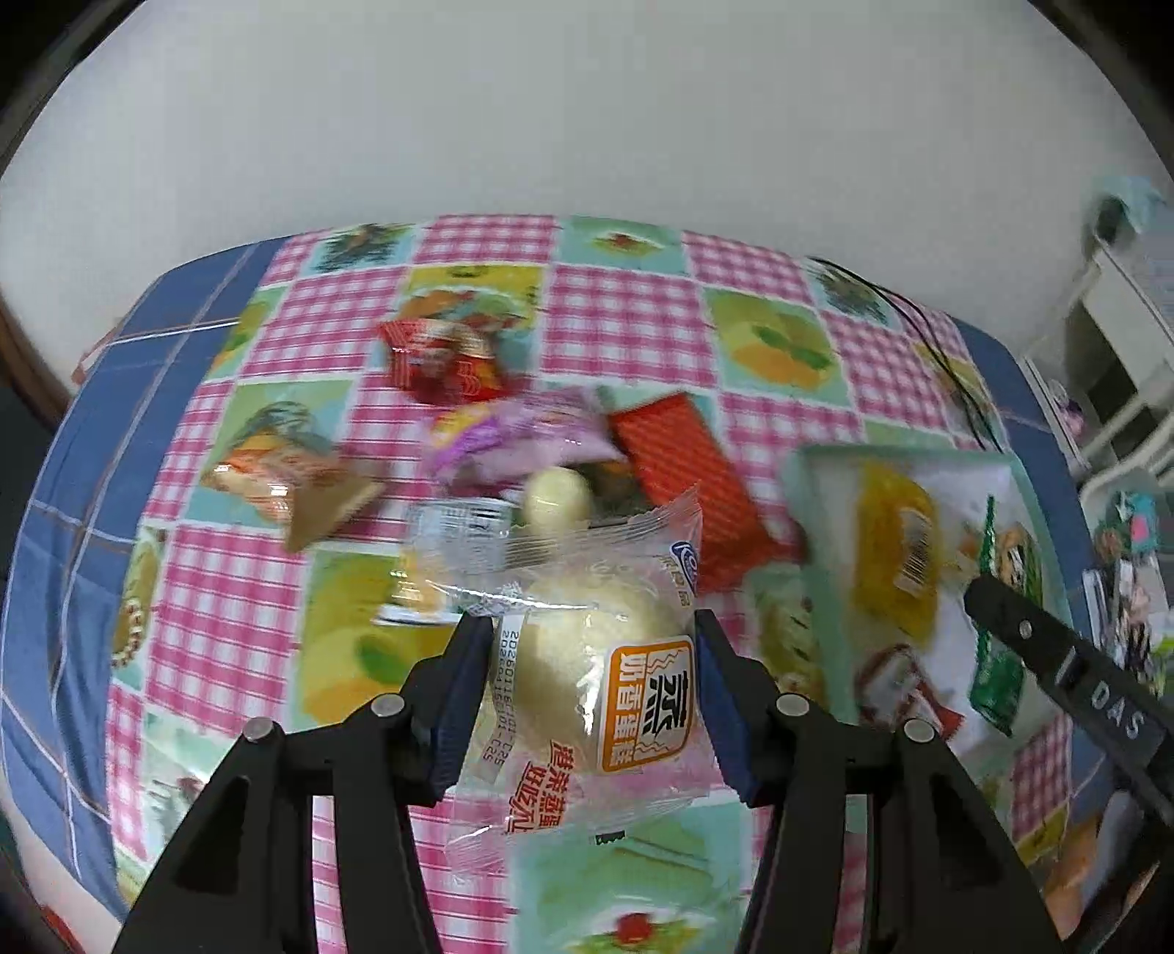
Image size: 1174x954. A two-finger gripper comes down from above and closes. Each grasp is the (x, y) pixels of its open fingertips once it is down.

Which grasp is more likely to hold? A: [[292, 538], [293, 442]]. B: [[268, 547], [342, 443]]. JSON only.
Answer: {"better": "B", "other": "finger_hits_object"}

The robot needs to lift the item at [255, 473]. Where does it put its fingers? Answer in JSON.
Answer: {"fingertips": [[262, 533], [323, 444]]}

